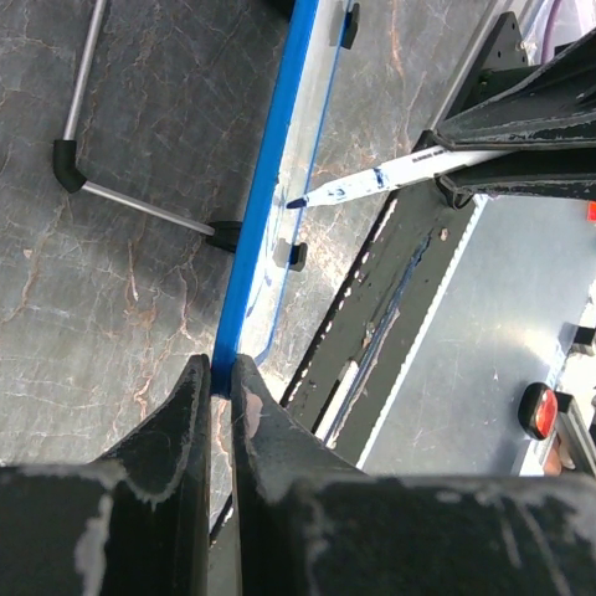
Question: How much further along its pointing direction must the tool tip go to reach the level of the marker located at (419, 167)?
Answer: 6.8 cm

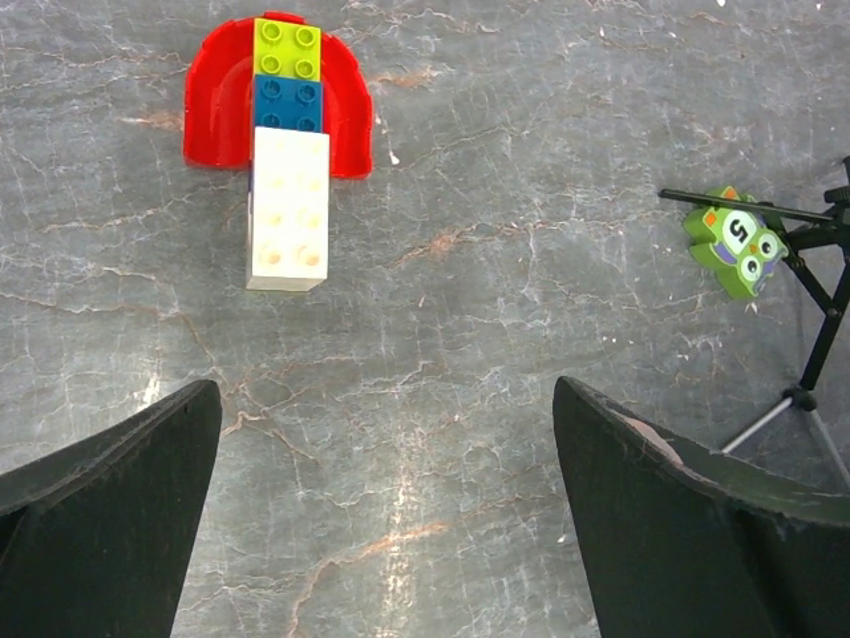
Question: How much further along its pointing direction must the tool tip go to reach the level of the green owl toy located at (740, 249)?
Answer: 20.4 cm

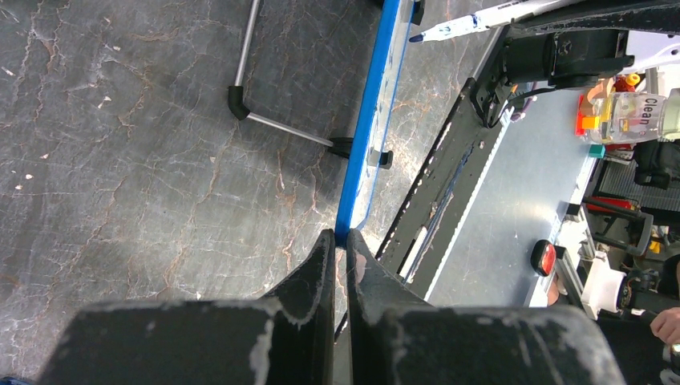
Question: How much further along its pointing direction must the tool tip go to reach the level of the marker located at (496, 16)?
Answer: 9.4 cm

